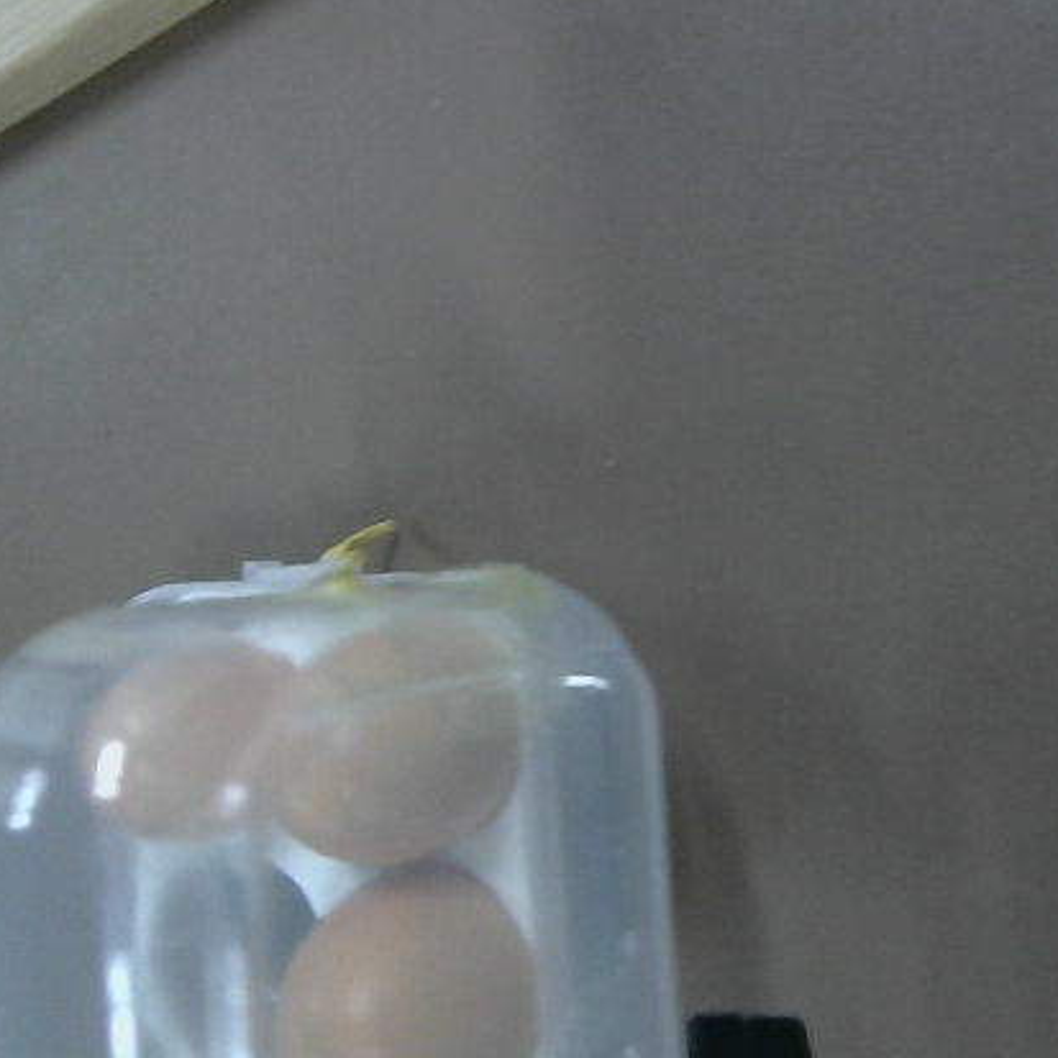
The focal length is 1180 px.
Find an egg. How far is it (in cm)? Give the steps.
Position in the image: (426, 954)
Opposite edges: (293, 961), (531, 961)
Size in the image = 531 - 293 = 238 px
Physical size ≈ 4.1 cm
Distance from the camera = focal length * physical size / size in the image = 1180 * 4.1 / 238 = 20.3 cm
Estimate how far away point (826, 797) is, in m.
0.215
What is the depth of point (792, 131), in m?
0.223
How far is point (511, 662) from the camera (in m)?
0.229
